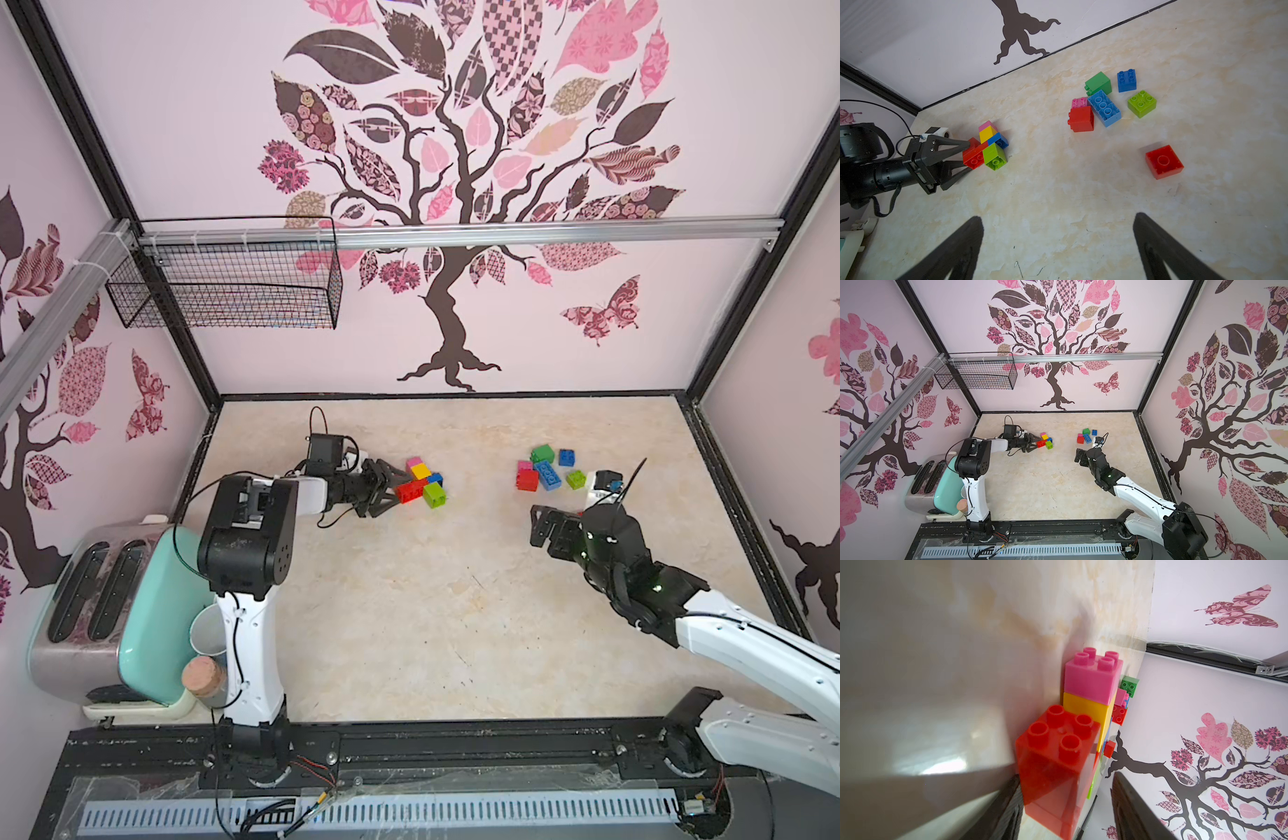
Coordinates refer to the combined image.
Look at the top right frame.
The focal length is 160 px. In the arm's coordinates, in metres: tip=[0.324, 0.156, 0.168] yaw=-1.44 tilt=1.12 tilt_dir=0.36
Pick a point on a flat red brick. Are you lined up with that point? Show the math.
Flat red brick: pixel (1164, 162)
Spot straight below the gripper: (1106, 239)
Offset right in the image ≈ 0.093 m
Offset up in the image ≈ 0.080 m
Image right, in the arm's axes = (cos(yaw), sin(yaw)) = (cos(-1.44), sin(-1.44)) = (0.130, -0.991)
Image up, in the arm's axes = (-sin(yaw), cos(yaw)) = (0.991, 0.130)
Move = offset right × image right + offset up × image up = 0.093 × (0.130, -0.991) + 0.080 × (0.991, 0.130) = (0.091, -0.082) m
New position = tip + move = (0.324, 0.156) + (0.091, -0.082) = (0.415, 0.074) m
Distance to move = √(0.091² + (-0.082)²) = 0.122 m
Lined up (within 0.02 m)? 0.122 ≥ 0.02, so no
